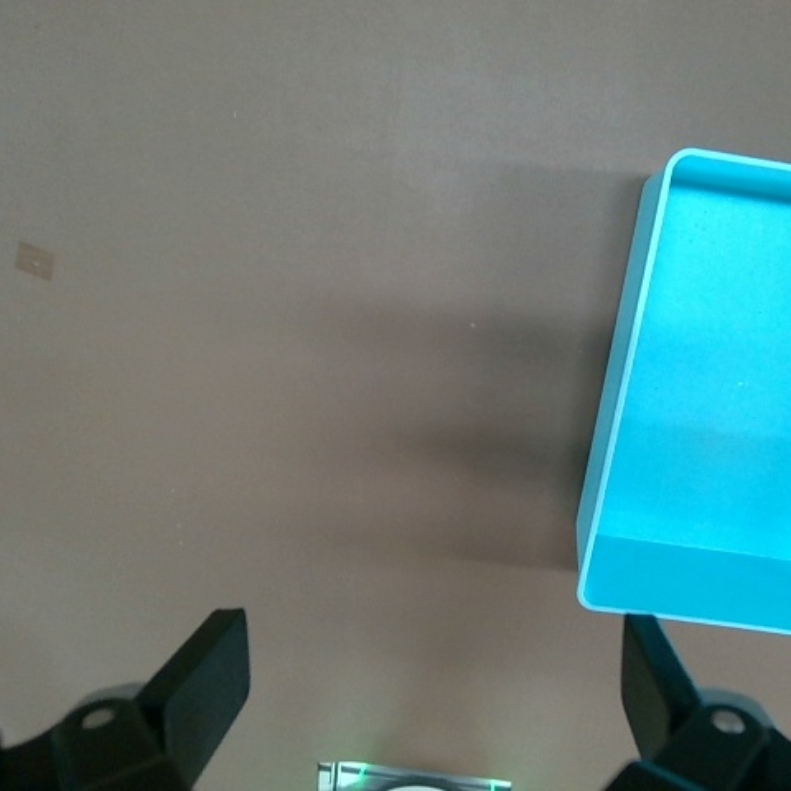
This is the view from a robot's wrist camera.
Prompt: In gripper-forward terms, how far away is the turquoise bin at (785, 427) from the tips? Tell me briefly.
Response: About 36.0cm along the axis.

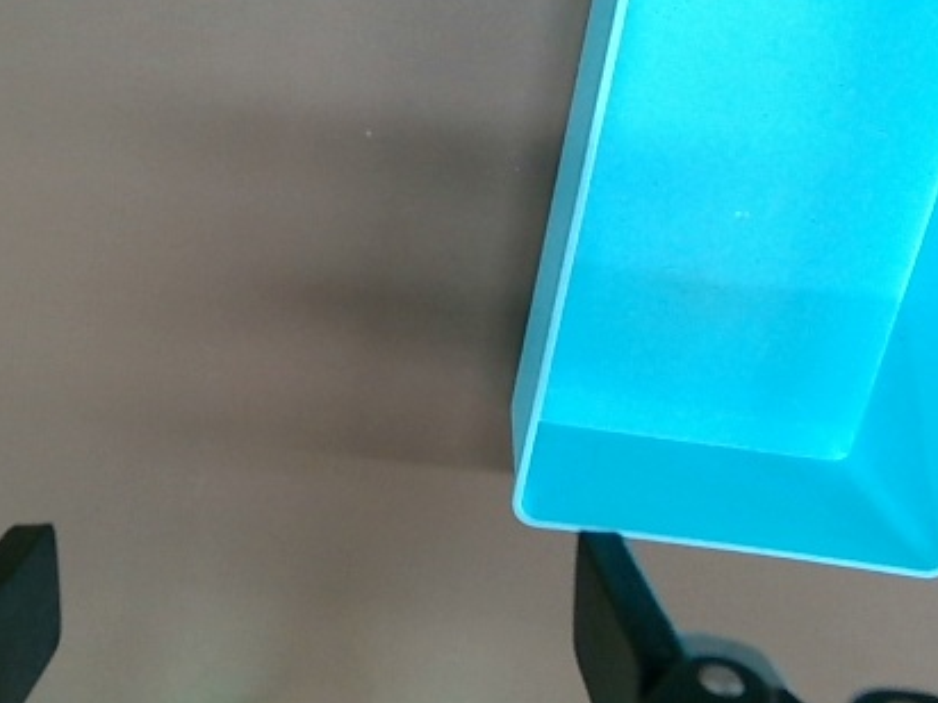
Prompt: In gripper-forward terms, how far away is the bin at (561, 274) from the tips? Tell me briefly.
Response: About 27.1cm along the axis.

